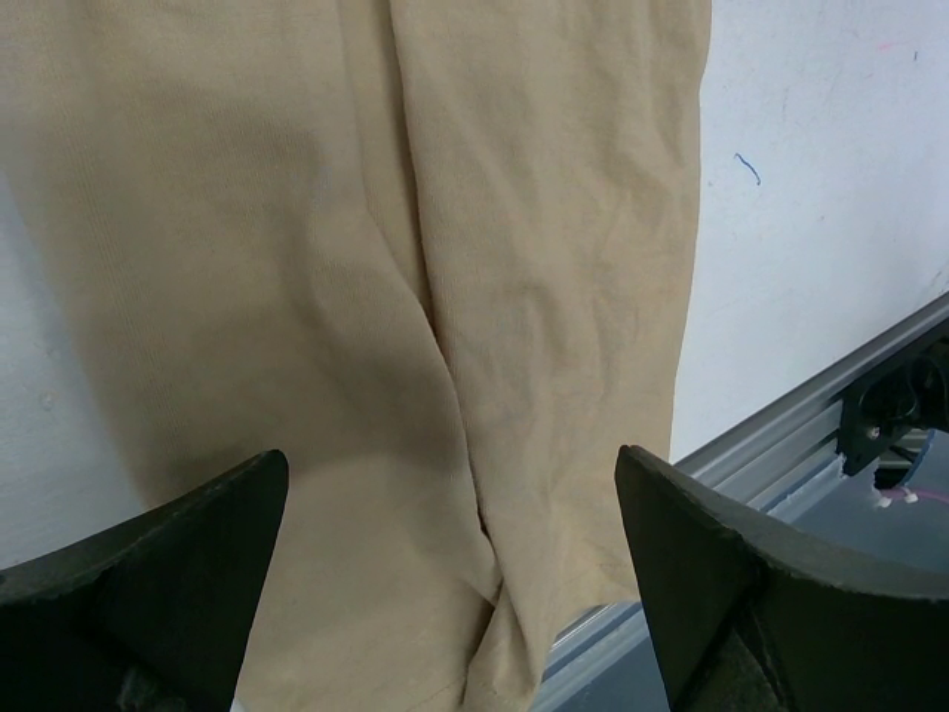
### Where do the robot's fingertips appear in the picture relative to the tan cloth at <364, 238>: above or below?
Below

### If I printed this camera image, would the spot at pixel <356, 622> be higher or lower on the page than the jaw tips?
Lower

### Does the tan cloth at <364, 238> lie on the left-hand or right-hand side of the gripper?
Left

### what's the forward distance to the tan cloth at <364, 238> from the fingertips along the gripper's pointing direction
5.0 centimetres

